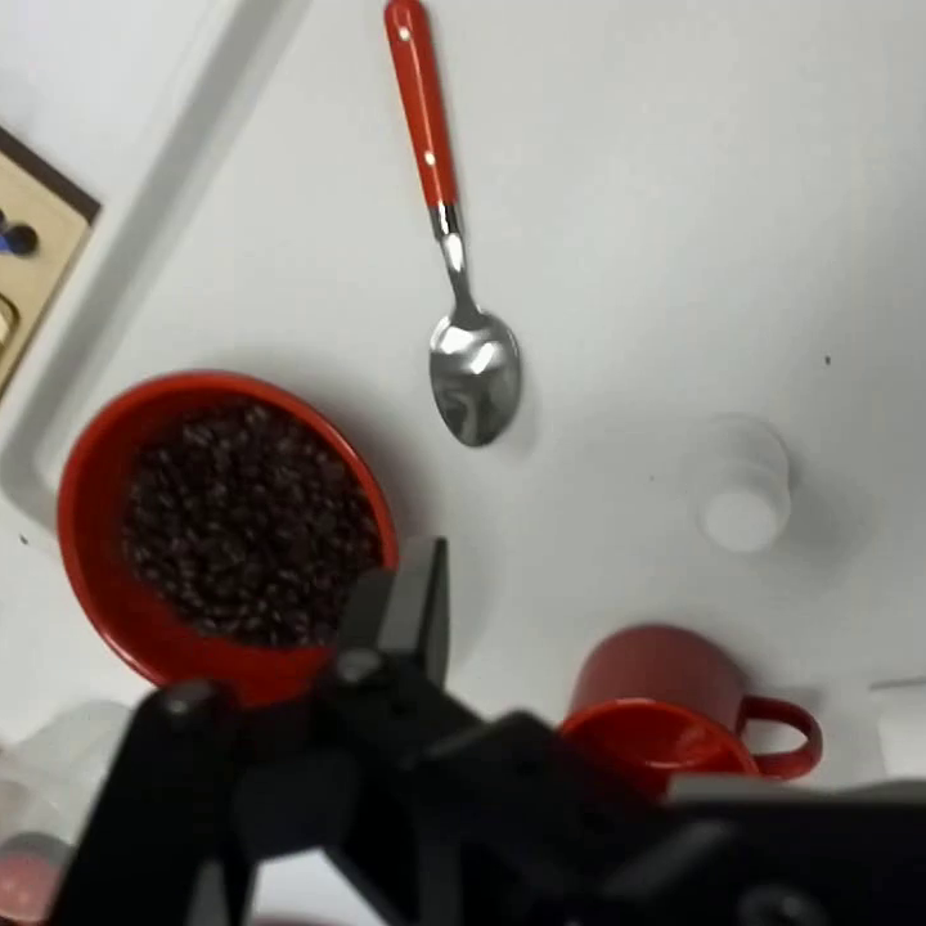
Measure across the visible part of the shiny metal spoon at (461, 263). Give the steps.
Physical size ≈ 16.0 cm
Edges: (438, 77), (485, 444)
Apparent size = √((485 − 438)² + (444 − 77)²) = 370 px
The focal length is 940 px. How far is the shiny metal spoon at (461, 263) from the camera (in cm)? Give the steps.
Depth = focal length × physical size ÷ apparent size = 940 × 16.0 ÷ 370 = 40.6 cm
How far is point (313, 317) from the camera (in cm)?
43.6
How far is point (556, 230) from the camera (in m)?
0.404
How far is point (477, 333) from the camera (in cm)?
41.5
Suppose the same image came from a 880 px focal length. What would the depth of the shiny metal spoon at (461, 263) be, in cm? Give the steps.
Depth = focal length × physical size ÷ apparent size = 880 × 16.0 ÷ 370 = 38.1 cm
